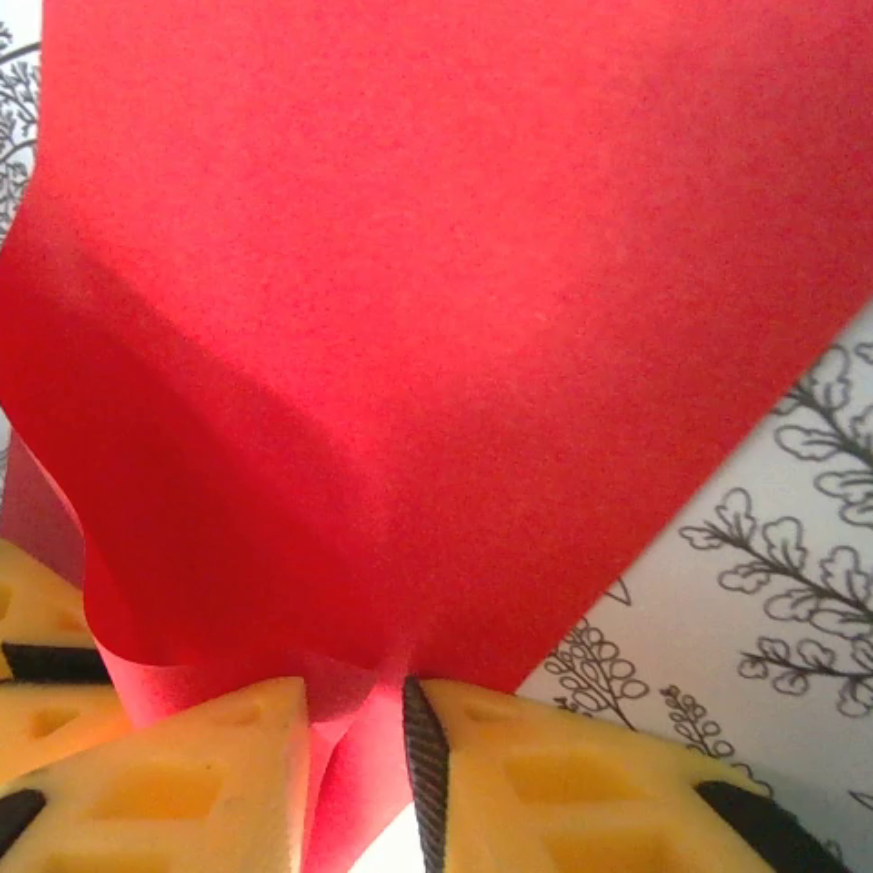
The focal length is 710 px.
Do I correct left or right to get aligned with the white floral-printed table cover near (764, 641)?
right
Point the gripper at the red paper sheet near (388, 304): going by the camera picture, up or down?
up
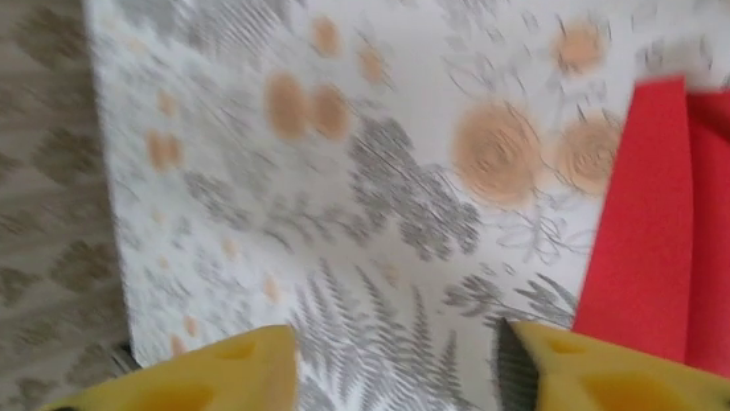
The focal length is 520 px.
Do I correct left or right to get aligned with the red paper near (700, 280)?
right
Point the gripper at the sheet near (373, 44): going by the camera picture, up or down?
up
